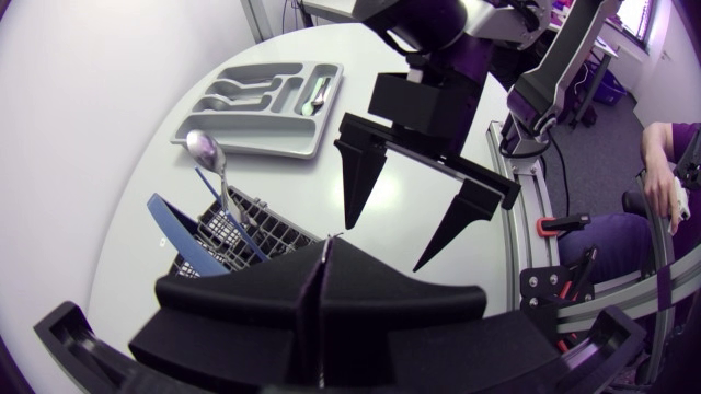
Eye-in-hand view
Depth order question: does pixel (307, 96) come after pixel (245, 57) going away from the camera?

No.

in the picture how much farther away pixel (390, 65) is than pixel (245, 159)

Approximately 107 mm.

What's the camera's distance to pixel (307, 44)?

Approximately 715 mm.

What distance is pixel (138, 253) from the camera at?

Approximately 390 mm.

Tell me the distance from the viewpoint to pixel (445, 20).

Approximately 119 mm.

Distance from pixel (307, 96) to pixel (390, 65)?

Approximately 238 mm.

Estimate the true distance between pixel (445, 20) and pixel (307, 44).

Approximately 706 mm.

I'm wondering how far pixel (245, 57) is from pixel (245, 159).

Approximately 483 mm.

